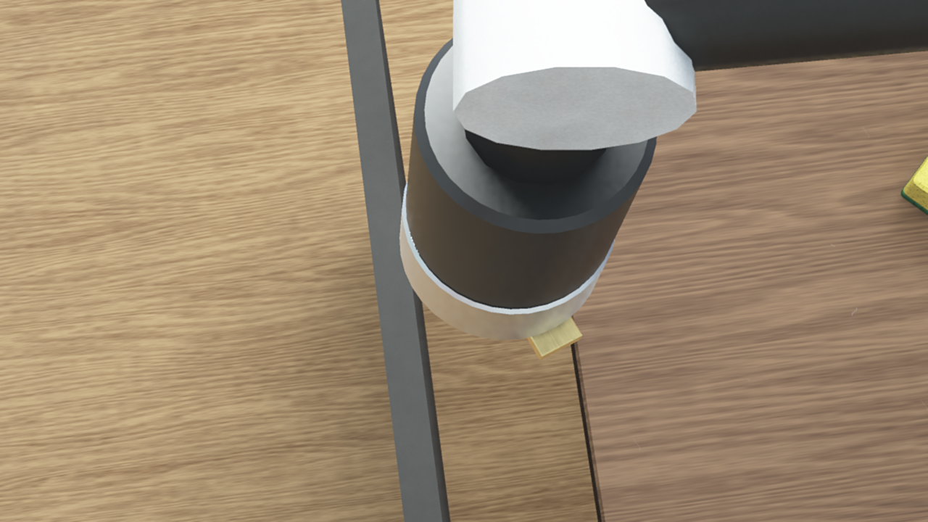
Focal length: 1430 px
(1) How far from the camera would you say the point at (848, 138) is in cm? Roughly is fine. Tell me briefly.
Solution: Roughly 95 centimetres.
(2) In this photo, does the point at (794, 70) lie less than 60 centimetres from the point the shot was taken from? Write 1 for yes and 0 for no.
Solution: 0
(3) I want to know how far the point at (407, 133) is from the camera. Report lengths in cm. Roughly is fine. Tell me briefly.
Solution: Close to 166 centimetres.
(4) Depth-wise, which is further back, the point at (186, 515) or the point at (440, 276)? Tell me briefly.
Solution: Farther: the point at (186, 515)
